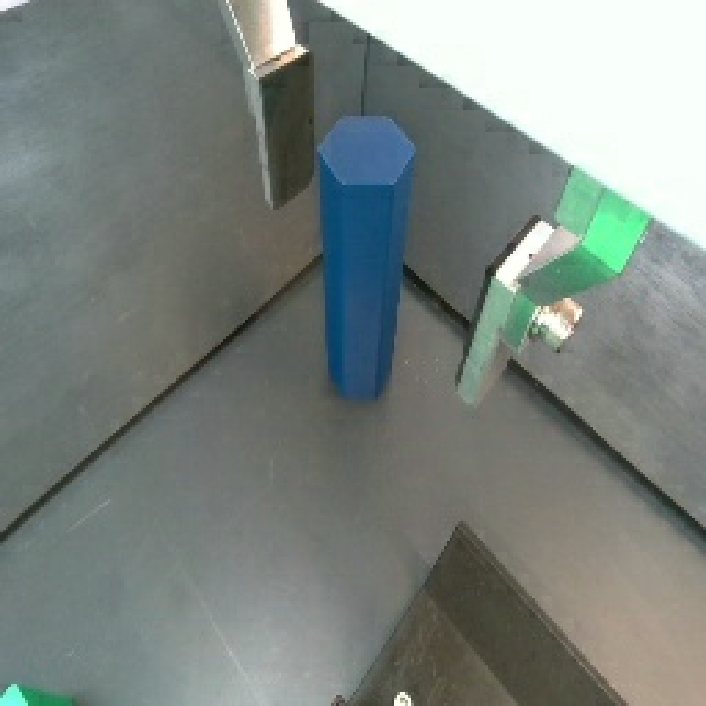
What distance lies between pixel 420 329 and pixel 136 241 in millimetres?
226

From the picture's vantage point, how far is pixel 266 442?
0.32m

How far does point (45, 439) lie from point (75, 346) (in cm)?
5.1

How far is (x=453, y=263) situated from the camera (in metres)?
0.36

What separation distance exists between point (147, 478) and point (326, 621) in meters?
0.15

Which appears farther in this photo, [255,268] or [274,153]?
[255,268]

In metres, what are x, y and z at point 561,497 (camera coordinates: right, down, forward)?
(0.149, 0.073, 0.296)

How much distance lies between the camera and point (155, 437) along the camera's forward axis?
1.048ft

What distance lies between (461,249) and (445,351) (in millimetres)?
65

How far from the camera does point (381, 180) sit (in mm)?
212

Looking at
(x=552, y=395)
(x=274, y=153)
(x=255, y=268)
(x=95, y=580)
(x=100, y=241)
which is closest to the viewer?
(x=274, y=153)

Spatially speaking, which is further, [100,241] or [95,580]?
[100,241]

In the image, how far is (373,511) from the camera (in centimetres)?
29.3

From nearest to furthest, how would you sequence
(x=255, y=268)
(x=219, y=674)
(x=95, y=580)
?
(x=219, y=674) → (x=95, y=580) → (x=255, y=268)

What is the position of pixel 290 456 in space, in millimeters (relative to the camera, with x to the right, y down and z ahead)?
(-39, 54, 312)

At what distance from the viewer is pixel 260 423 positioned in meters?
0.32

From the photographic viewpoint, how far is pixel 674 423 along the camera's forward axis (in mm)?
282

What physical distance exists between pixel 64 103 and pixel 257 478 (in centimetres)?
23.1

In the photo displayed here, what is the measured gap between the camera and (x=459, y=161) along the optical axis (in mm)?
358

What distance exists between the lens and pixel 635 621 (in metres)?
0.26

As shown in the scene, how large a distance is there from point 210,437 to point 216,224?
12.6 cm

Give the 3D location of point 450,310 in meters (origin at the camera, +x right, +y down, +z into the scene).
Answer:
(0.091, -0.030, 0.372)

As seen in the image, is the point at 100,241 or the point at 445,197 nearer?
the point at 100,241
